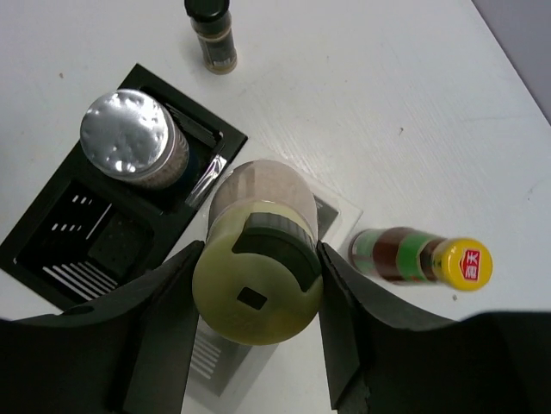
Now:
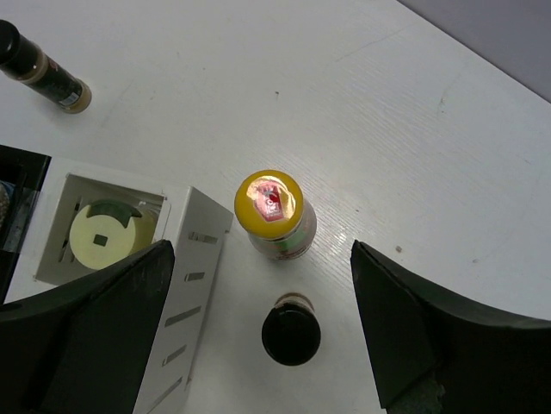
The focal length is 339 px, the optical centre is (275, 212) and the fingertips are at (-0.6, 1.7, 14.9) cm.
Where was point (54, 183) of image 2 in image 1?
[244, 161]
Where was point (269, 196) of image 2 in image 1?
[471, 260]
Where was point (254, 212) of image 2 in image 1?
[457, 271]
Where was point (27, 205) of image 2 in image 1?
[217, 171]
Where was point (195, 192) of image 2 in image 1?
[358, 213]
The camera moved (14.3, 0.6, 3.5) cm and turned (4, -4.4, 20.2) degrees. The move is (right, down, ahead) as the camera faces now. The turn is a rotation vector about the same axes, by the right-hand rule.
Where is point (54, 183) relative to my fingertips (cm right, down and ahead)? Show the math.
Match in image 1: (244, 161)
Lens distortion: small
With the camera's turn undone = (244, 161) rotated by (-4, 4.4, -20.2) degrees = (258, 194)
Parallax in x = 258 - 54 = 204 px
Pixels from centre = 258 - 275 = -17 px
Depth = (focal length * move right - pixels from centre * move ahead) / parallax = (339 * 14.3 - (-17) * 3.5) / 204 = (4847.7 - (-59.5)) / 204 = 4907.2 / 204 = 24.1 cm
Right of the camera ≈ -16.0 cm
Down from the camera ≈ -2.1 cm
Offset = (right, down, depth) - fingertips = (-16.0, -2.1, 24.1) - (-0.6, 1.7, 14.9) = (-15.4, -3.8, 9.2) cm
Between the fingers? no
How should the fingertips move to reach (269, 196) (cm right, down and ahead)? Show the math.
Match in image 1: (471, 260)
Lens distortion: small
With the camera's turn undone = (471, 260) rotated by (-4, 4.4, -20.2) degrees = (517, 207)
Parallax in x = 517 - 269 = 248 px
Pixels from centre = 517 - 275 = 242 px
Depth = (focal length * move right - pixels from centre * move ahead) / parallax = (339 * 14.3 - 242 * 3.5) / 248 = (4847.7 - 847) / 248 = 4000.7 / 248 = 16.1 cm
Right of the camera = (x - centre x) * depth / focal length = (269 - 275) * 16.1 / 339 = -0.3 cm
Down from the camera = (y - centre y) * depth / focal length = (196 - 212) * 16.1 / 339 = -0.8 cm
Offset = (right, down, depth) - fingertips = (-0.3, -0.8, 16.1) - (-0.6, 1.7, 14.9) = (0.3, -2.5, 1.2) cm
Between the fingers? no
